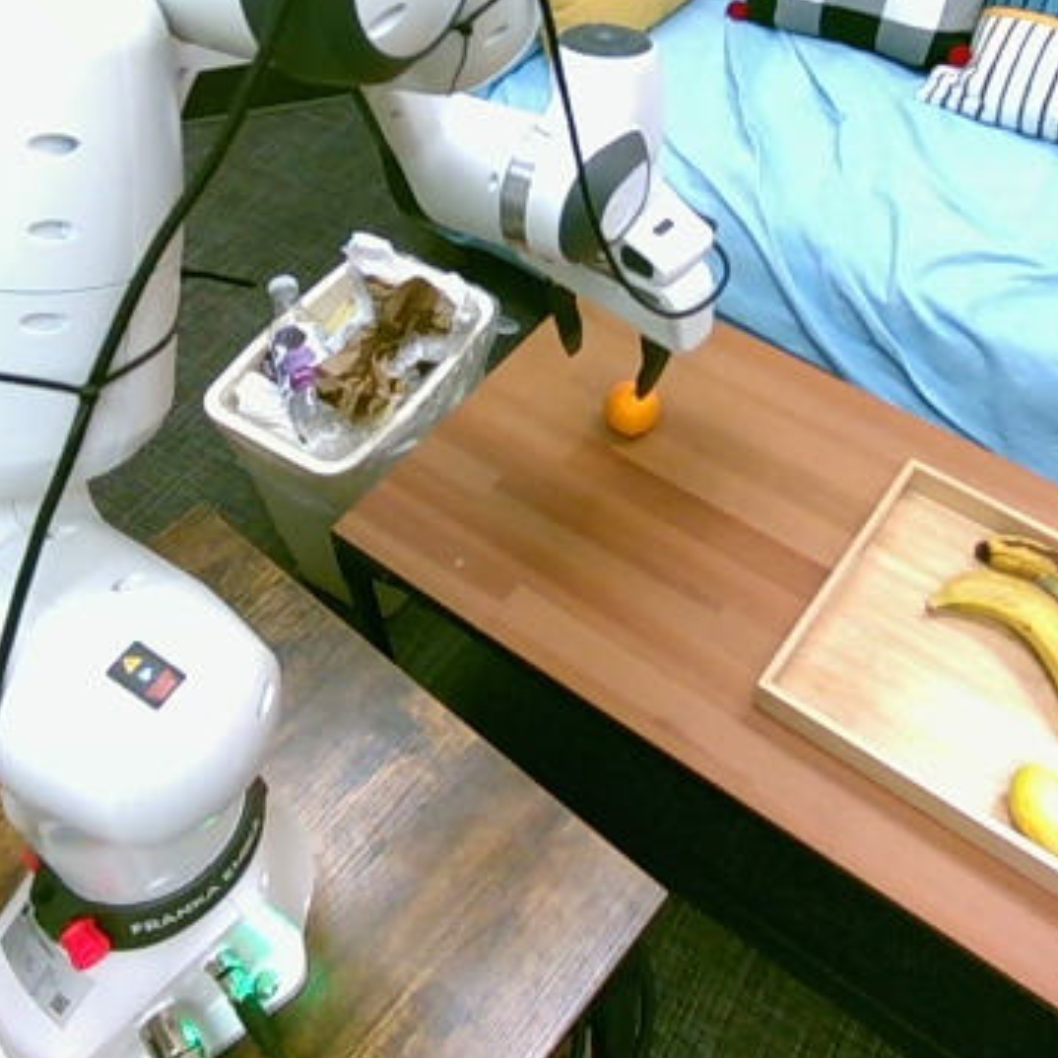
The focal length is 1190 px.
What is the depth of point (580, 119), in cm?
82.4
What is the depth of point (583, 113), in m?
0.825
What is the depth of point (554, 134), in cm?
82.3
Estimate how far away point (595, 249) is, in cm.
83.2
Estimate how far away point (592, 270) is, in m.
1.007
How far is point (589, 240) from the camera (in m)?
0.822
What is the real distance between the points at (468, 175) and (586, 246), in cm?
9.7
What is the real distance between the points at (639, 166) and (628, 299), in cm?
18.0
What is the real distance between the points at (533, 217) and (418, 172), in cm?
8.9
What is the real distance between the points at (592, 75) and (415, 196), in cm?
15.2
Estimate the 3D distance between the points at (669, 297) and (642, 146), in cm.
14.1
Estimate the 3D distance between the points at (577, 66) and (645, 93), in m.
0.054
